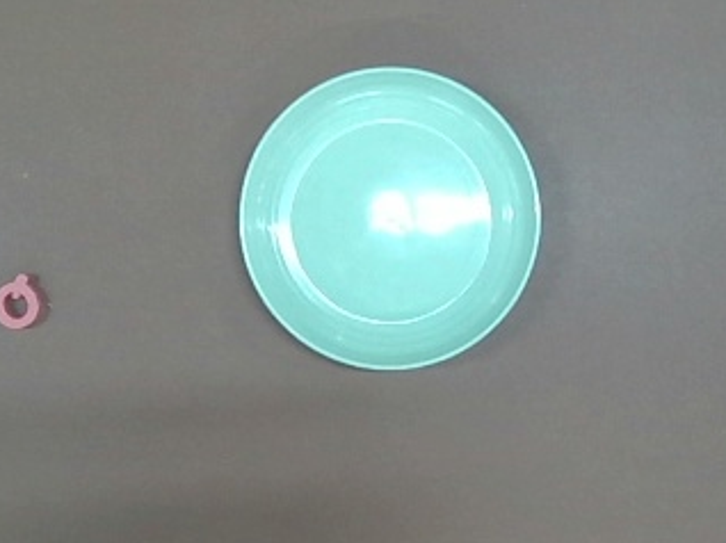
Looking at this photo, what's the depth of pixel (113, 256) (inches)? ~24.4 inches.
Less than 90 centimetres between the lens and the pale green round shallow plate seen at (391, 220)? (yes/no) Yes.
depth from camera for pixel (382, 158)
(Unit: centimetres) ~60.7 centimetres.
